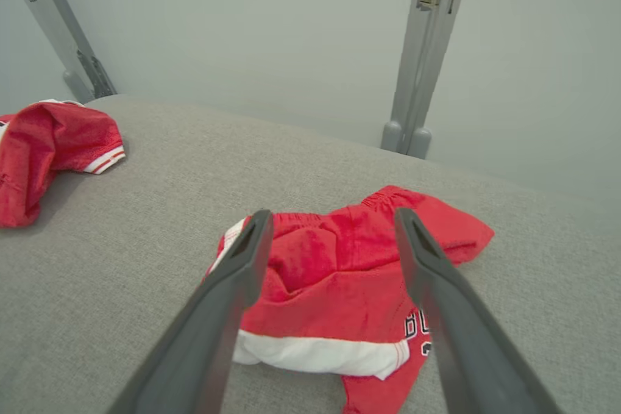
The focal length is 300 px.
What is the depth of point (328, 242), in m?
0.22
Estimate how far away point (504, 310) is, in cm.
25.9
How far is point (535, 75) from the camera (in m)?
0.51
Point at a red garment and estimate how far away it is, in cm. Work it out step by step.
Position in the image: (60, 137)
Opposite edges: (18, 113), (36, 218)
Apparent size = √((36 − 18)² + (218 − 113)²) = 107 px
True size ≈ 11.3 cm
Distance from the camera = focal length × true size ÷ apparent size = 300 × 11.3 ÷ 107 = 31.7 cm
